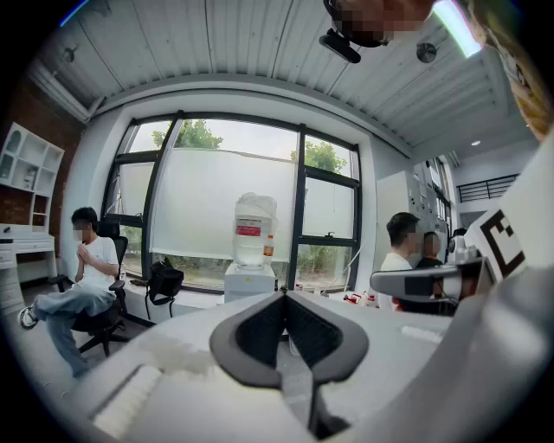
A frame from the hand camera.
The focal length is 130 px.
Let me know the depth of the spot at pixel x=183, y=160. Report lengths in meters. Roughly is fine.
1.2 m
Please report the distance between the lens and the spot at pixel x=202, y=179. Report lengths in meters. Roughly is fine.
1.3 m
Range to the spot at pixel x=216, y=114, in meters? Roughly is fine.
1.3 m
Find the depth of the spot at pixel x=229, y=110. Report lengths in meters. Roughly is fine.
1.3 m
